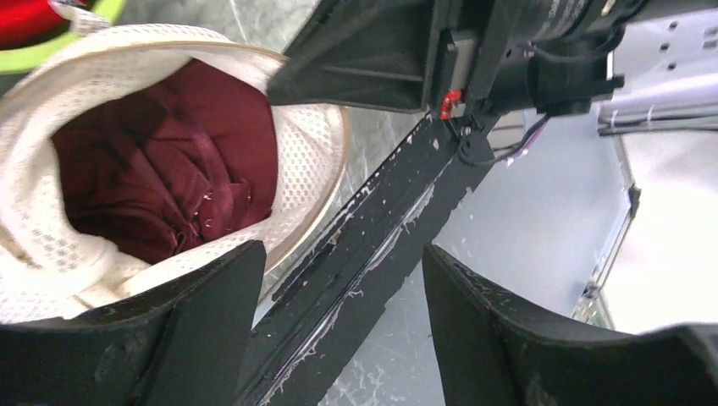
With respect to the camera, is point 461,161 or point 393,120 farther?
point 461,161

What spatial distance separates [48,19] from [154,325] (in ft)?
0.55

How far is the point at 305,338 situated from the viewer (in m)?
0.34

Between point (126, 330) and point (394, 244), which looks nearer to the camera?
point (126, 330)

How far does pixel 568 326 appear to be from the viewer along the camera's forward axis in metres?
0.07

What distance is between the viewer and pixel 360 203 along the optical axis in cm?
36.8

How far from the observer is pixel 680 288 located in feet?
2.82

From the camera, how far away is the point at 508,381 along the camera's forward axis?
6.5 centimetres

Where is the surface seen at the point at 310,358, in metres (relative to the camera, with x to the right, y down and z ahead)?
(-0.044, 0.143, 0.339)

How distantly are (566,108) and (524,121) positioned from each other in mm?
142

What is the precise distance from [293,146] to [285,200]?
0.03 meters

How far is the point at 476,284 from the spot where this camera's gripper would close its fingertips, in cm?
6.4

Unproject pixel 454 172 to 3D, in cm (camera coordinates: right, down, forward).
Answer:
(11.7, -4.0, 44.4)

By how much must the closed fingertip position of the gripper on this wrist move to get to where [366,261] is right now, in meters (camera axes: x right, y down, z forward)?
(0.014, 0.040, 0.225)

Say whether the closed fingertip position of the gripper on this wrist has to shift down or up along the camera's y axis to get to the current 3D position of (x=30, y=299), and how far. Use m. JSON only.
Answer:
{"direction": "down", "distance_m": 0.029}

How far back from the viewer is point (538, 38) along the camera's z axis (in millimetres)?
148

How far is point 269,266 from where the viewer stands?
222 mm

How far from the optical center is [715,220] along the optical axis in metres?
0.79

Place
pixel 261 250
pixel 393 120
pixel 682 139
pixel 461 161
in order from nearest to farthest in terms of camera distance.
pixel 261 250 → pixel 393 120 → pixel 461 161 → pixel 682 139

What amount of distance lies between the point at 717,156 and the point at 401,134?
0.80 metres

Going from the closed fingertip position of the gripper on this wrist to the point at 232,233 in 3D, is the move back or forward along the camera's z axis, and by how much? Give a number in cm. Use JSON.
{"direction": "forward", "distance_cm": 6.7}

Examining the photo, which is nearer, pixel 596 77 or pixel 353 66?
pixel 353 66

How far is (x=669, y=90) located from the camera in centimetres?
59.1

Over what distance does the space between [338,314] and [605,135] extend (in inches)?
24.81

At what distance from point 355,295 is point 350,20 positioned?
0.905 ft

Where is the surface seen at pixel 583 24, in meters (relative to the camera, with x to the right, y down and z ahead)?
(0.090, -0.072, 0.143)

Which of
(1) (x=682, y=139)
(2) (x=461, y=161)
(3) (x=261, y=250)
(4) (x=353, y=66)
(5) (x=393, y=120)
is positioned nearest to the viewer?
(3) (x=261, y=250)
